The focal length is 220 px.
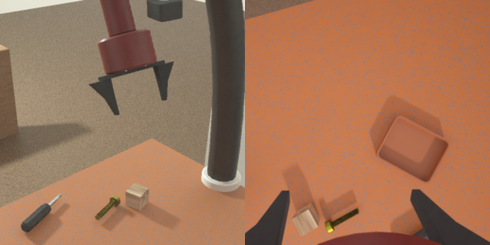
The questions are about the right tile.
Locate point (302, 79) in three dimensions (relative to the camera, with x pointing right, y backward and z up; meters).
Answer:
(-0.137, -0.442, 0.091)

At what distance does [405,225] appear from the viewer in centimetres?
45.7

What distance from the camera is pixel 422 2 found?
1.558 ft

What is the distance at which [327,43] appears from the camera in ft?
1.478

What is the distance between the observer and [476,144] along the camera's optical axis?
478 millimetres

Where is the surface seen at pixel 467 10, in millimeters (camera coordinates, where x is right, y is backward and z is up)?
(198, -484, 228)

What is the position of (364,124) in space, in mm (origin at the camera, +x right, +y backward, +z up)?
(-8, -454, -4)

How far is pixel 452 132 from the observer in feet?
1.553

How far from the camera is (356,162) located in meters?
0.450

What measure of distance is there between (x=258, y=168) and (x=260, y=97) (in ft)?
0.493

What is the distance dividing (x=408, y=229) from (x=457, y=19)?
17.21 inches

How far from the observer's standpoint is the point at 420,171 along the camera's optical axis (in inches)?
18.14

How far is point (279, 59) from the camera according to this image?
0.438 m

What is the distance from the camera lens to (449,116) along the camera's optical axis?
18.65 inches
